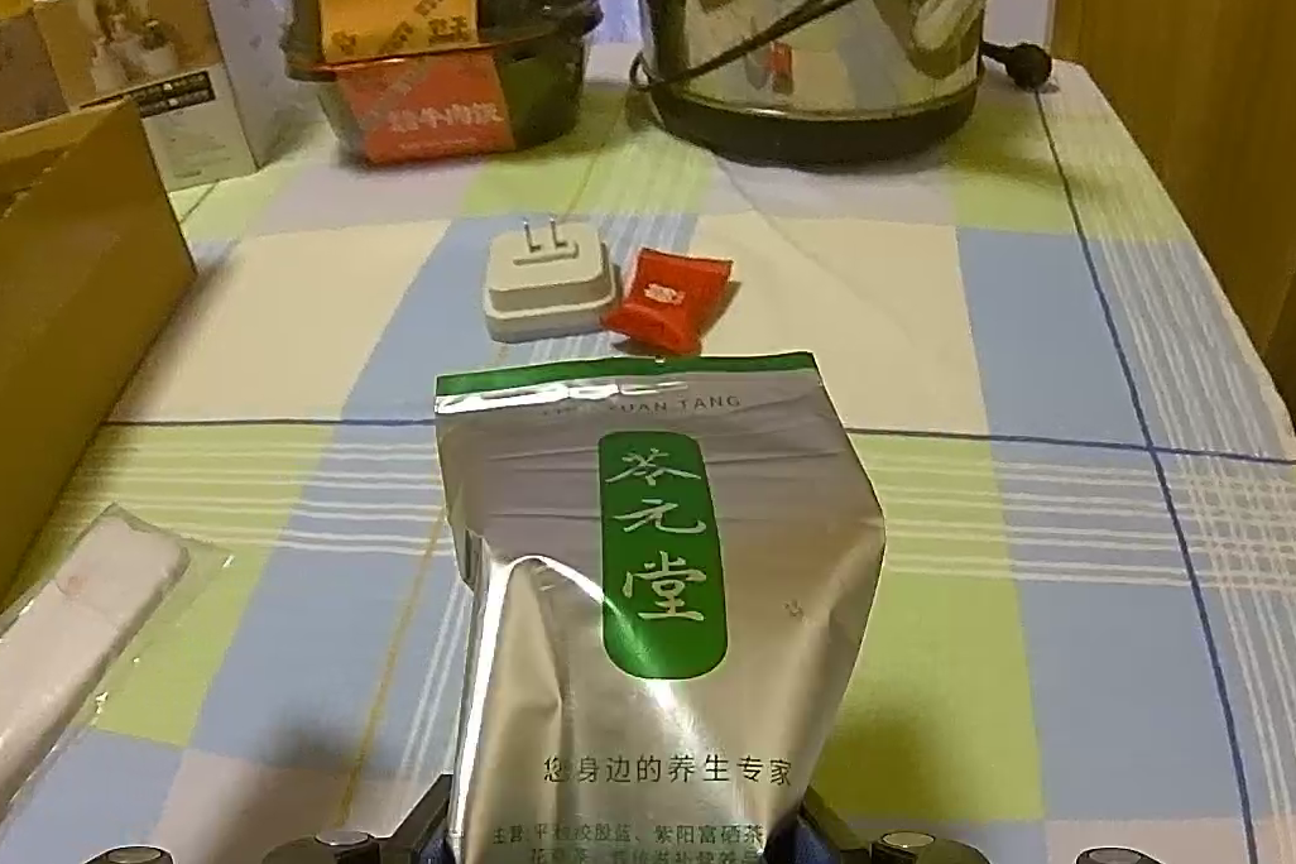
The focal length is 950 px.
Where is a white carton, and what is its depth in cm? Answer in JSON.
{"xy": [169, 37], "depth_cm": 50.4}
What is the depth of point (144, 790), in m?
0.301
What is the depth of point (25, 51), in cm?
106.6
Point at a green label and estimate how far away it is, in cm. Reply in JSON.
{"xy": [656, 608], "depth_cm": 12.1}
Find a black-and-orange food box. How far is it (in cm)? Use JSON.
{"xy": [437, 33], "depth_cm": 47.4}
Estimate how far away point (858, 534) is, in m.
0.128
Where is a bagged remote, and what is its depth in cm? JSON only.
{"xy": [33, 632], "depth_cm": 20.8}
